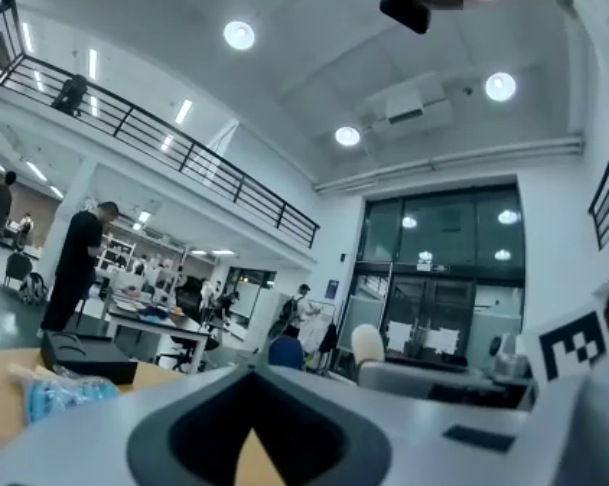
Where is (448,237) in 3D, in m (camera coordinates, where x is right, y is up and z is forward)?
(2.909, 0.146, 4.208)

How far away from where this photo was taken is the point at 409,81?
323.6cm

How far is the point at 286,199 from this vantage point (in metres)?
5.350

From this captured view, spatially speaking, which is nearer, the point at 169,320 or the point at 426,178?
the point at 169,320

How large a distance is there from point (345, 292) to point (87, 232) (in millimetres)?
4684

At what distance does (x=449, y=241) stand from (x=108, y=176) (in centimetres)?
637.0

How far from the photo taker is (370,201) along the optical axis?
224.02 inches

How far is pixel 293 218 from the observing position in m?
5.247

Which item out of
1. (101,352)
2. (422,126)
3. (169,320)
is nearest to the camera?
(101,352)

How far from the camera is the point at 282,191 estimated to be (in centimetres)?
527.1

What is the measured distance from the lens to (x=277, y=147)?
498.6 centimetres

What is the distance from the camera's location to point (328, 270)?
17.160ft

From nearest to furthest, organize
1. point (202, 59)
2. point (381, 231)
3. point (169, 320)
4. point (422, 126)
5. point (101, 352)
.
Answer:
1. point (101, 352)
2. point (169, 320)
3. point (202, 59)
4. point (422, 126)
5. point (381, 231)

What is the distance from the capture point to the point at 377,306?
14.854ft

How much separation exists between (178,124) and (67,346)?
6929 mm

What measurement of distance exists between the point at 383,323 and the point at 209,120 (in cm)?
653.4

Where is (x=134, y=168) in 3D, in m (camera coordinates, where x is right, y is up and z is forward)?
(-2.527, 1.227, 2.622)

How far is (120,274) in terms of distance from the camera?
62.94 inches

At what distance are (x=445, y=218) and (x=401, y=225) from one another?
0.939 m

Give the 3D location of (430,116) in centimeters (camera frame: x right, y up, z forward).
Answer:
(251.5, 243.3, 381.6)

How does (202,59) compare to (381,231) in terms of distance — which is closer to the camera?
(202,59)

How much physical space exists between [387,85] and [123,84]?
6317mm

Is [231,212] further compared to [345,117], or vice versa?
[345,117]
